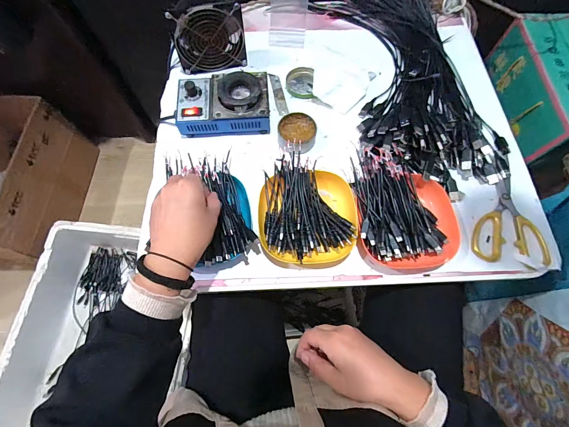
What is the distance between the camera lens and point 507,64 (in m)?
0.689

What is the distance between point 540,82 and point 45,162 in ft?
4.150

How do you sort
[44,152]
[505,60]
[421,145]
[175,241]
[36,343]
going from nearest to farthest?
1. [175,241]
2. [421,145]
3. [505,60]
4. [36,343]
5. [44,152]

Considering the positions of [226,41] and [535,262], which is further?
[226,41]

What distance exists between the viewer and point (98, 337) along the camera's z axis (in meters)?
0.284

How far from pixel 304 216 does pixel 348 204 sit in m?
0.075

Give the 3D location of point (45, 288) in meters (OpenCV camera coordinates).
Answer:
(-0.633, 0.199, 0.780)

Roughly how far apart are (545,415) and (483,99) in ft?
1.912

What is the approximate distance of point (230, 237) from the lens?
403mm

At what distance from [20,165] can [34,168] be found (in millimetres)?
40

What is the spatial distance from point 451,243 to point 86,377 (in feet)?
1.491

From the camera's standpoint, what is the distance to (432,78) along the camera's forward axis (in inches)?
20.08

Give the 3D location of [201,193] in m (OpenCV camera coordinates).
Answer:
(-0.096, -0.024, 0.343)

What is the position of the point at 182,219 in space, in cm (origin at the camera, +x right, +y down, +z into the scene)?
(-10.9, 0.7, 31.7)

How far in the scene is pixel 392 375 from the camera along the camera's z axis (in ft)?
1.081

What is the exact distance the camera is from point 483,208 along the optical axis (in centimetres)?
44.9

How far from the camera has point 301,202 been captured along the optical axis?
42.8cm

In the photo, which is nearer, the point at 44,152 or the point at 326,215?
the point at 326,215

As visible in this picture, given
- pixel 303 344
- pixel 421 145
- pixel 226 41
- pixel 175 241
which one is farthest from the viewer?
pixel 226 41

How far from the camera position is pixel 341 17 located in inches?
23.45

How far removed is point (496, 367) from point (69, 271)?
1.122 m

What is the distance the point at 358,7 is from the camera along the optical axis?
0.601 m

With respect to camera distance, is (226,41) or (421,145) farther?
(226,41)
